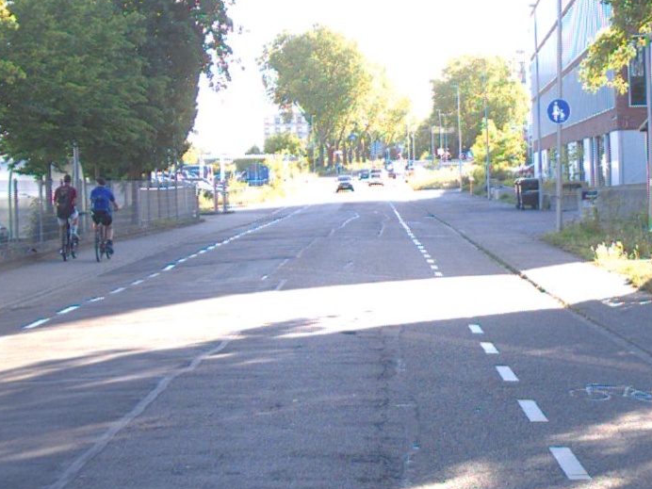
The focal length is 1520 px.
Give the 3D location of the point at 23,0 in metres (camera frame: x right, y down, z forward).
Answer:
(-6.54, -5.04, 33.10)

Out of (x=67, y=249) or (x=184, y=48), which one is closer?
(x=67, y=249)

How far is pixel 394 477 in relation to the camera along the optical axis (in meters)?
8.03

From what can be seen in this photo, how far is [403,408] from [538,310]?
9820 millimetres

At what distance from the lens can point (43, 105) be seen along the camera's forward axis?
3440 cm

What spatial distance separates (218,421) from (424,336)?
611 centimetres

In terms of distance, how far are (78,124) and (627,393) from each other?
2932cm

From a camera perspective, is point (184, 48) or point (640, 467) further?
point (184, 48)

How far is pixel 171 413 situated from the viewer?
10419 millimetres

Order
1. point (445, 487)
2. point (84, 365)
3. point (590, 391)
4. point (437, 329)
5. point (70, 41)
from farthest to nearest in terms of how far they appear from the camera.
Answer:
point (70, 41), point (437, 329), point (84, 365), point (590, 391), point (445, 487)

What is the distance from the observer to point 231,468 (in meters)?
8.28

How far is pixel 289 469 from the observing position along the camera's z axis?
27.1 feet

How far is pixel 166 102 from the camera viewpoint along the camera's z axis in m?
48.8

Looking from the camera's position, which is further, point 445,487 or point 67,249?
point 67,249

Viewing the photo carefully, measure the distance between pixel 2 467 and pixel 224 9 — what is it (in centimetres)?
4698

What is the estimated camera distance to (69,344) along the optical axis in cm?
1603

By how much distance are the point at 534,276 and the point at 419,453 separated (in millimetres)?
18875

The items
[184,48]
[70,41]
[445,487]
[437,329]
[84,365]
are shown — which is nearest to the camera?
[445,487]

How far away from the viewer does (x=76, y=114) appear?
38.4m

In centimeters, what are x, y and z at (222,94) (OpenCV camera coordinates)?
(-384, -534, 5686)

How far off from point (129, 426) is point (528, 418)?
2.60m

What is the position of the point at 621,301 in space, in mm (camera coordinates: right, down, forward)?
(4127, 751, 21133)

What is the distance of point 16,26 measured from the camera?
32905 millimetres
